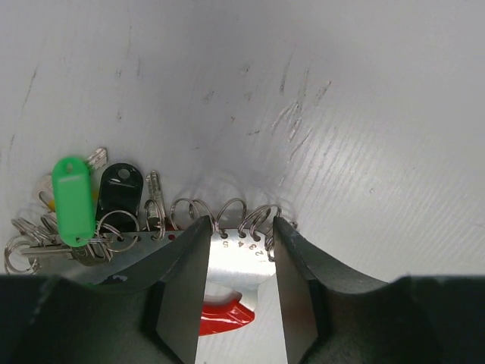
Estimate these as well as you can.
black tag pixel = x=120, y=189
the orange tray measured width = No orange tray in this image
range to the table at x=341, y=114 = 0.144m
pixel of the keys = x=67, y=249
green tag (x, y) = x=73, y=193
